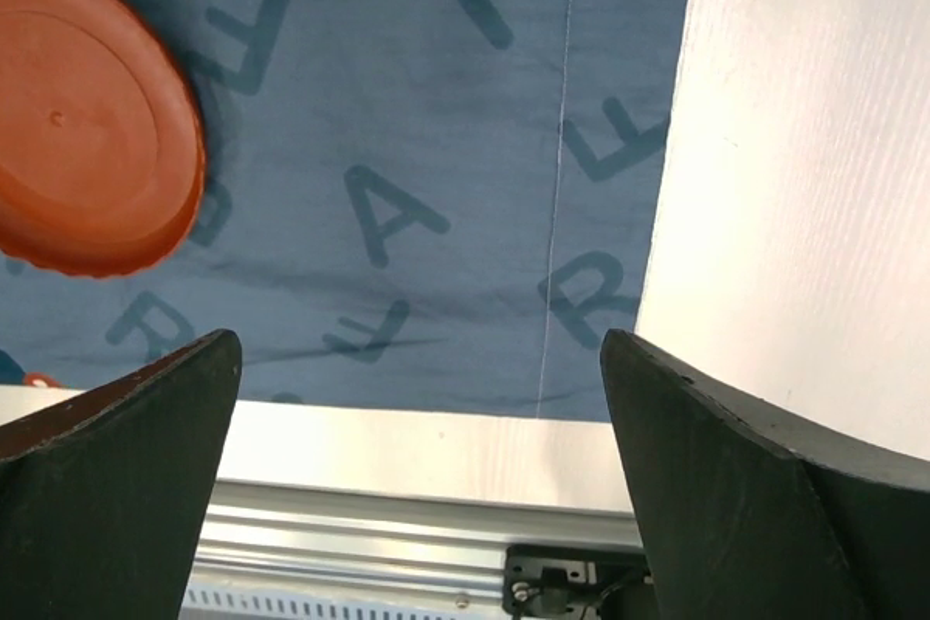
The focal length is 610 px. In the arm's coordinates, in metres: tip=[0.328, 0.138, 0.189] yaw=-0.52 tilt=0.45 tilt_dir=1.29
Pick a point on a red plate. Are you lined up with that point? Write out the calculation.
Red plate: at (70, 140)
Going straight down, the gripper lands at: (461, 151)
Gap right in the image: about -0.207 m
Gap up in the image: about -0.001 m
Image right, in the arm's axes = (cos(yaw), sin(yaw)) = (cos(-0.52), sin(-0.52)) = (0.868, -0.497)
Image up, in the arm's axes = (-sin(yaw), cos(yaw)) = (0.497, 0.868)
Move = gap right * image right + gap up * image up = -0.207 * (0.868, -0.497) + (-0.001) * (0.497, 0.868) = (-0.180, 0.102) m
Target = tip + move = (0.328, 0.138) + (-0.180, 0.102) = (0.148, 0.240) m
Length of the move = sqrt((-0.180)^2 + 0.102^2) = 0.207 m
Lined up (within 0.02 m)? 0.207 >= 0.02, so no
